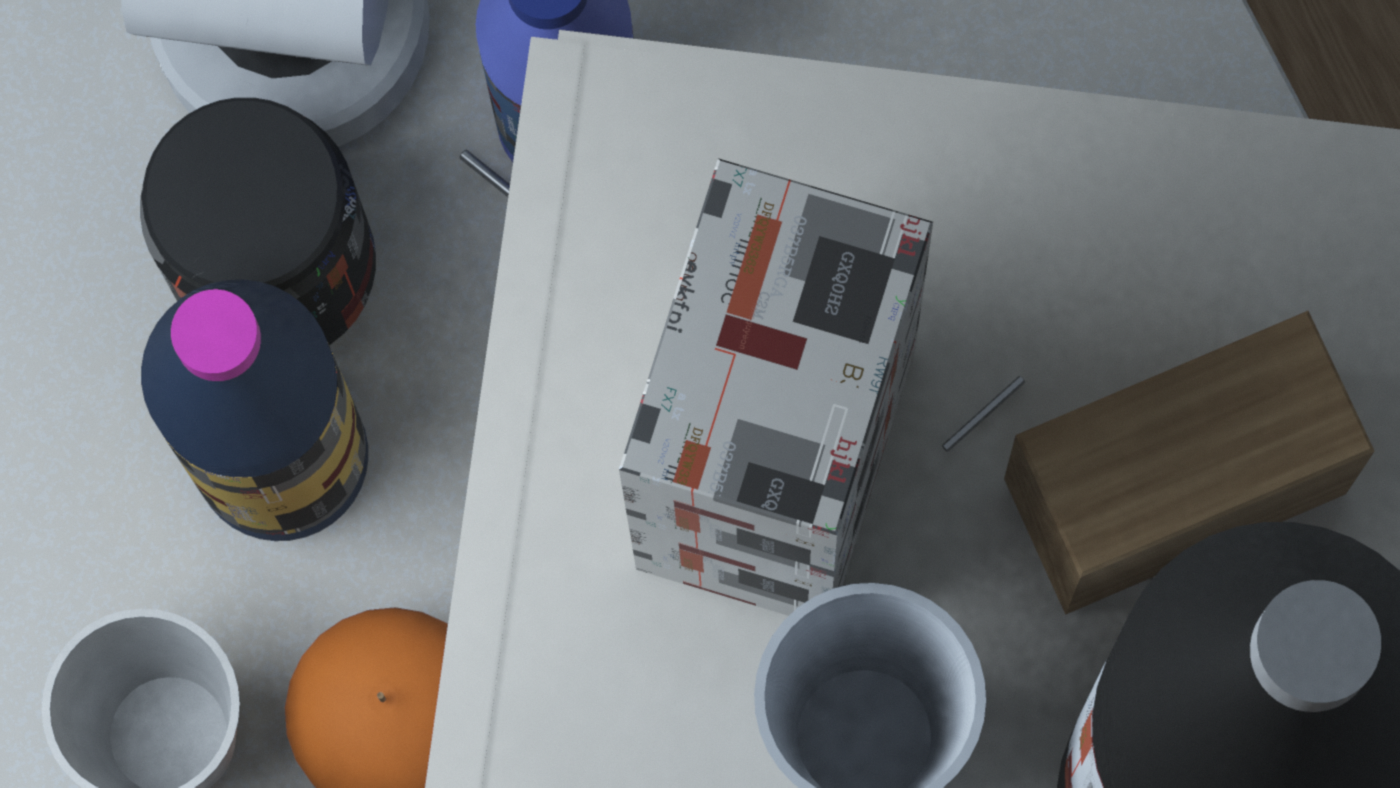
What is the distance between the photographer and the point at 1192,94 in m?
1.802

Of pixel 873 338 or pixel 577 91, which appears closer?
pixel 873 338

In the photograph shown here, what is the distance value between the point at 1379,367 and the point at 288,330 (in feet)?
1.349

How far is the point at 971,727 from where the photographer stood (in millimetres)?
1302

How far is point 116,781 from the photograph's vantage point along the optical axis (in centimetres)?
171.8

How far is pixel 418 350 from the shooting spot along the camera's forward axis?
1.785 m

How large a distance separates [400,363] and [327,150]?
5.12 inches

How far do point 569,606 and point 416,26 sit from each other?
440mm

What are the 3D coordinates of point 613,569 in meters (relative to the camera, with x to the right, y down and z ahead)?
(-0.027, 0.055, 1.404)

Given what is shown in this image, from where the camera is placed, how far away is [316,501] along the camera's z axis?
5.642ft

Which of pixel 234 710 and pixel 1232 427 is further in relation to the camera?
pixel 234 710

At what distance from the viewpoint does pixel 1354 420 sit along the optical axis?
1337mm

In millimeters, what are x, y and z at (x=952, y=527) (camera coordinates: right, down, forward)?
(79, 42, 1405)

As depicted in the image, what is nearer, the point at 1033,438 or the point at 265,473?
the point at 1033,438

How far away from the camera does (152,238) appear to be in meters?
1.679

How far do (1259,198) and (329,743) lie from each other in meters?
0.454

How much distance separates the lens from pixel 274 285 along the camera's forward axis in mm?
1674
